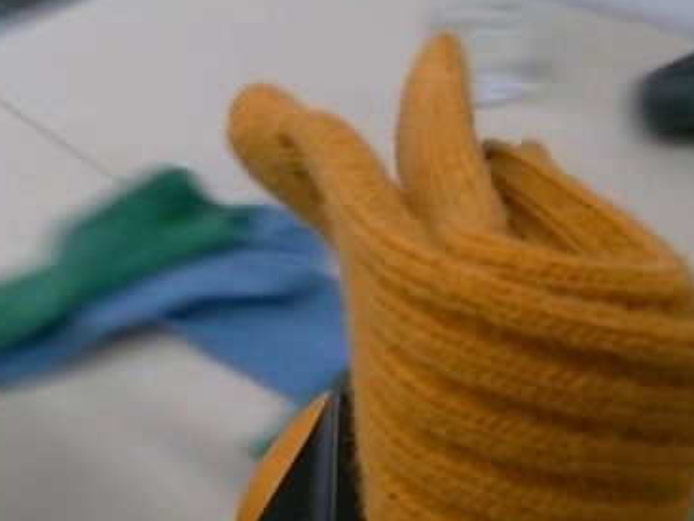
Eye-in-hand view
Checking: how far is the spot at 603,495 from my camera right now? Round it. 2 in
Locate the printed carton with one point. no printed carton visible
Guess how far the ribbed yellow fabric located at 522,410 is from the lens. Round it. 2 in
